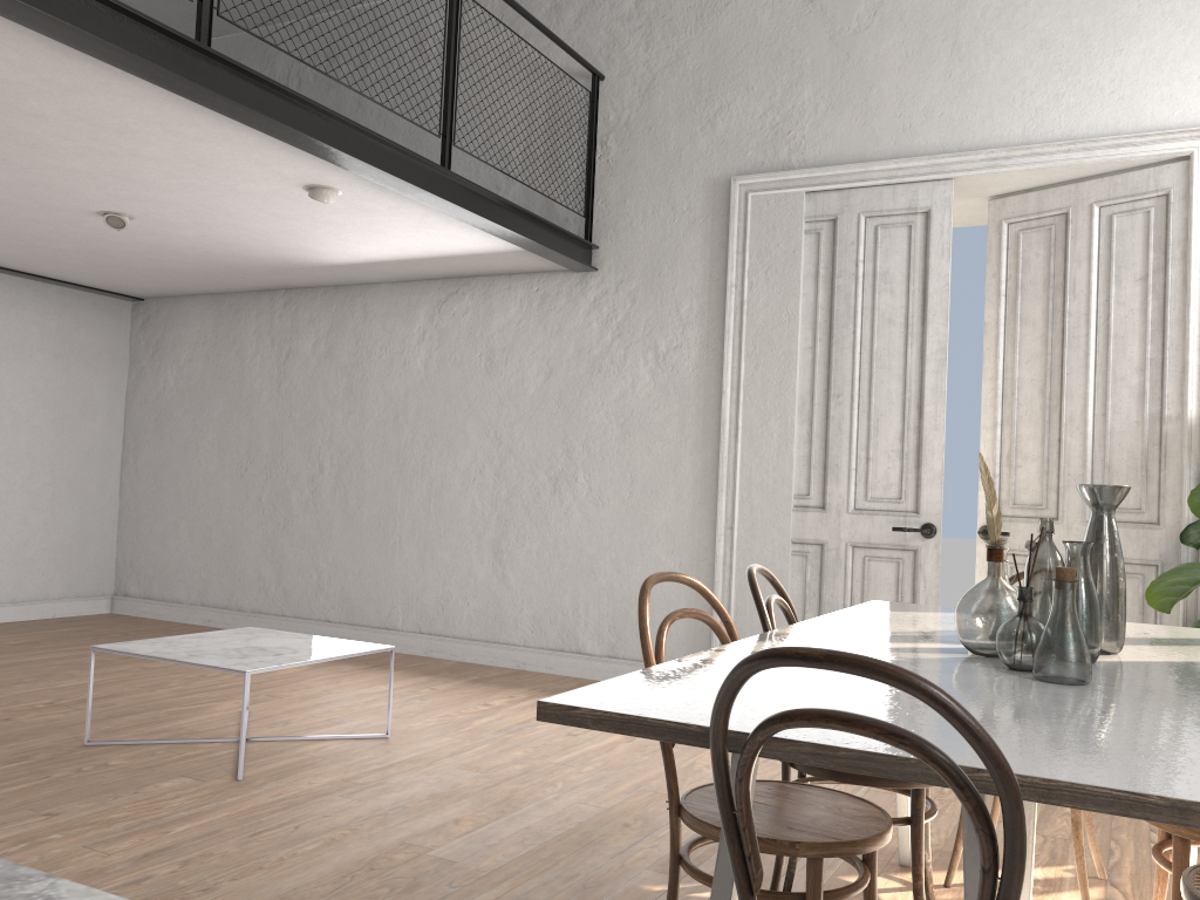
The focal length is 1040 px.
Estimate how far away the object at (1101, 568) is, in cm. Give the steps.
Edges: (1106, 484), (1102, 653)
Actual size ≈ 39.0 cm
Apparent size = √((1106 - 1102)² + (653 - 484)²) = 169 px
Depth = focal length × actual size / apparent size = 1040 × 39.0 / 169 = 240.0 cm
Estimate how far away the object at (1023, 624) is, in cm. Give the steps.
Edges: (1043, 533), (1003, 662)
Actual size ≈ 26.8 cm
Apparent size = √((1043 - 1003)² + (662 - 533)²) = 135 px
Depth = focal length × actual size / apparent size = 1040 × 26.8 / 135 = 206.5 cm
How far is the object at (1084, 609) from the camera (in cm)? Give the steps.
Edges: (1076, 540), (1093, 662)
Actual size ≈ 26.3 cm
Apparent size = √((1093 - 1076)² + (662 - 540)²) = 123 px
Depth = focal length × actual size / apparent size = 1040 × 26.3 / 123 = 222.4 cm
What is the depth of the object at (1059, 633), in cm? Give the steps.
Edges: (1073, 567), (1060, 683)
Actual size ≈ 21.8 cm
Apparent size = √((1073 - 1060)² + (683 - 567)²) = 117 px
Depth = focal length × actual size / apparent size = 1040 × 21.8 / 117 = 193.8 cm
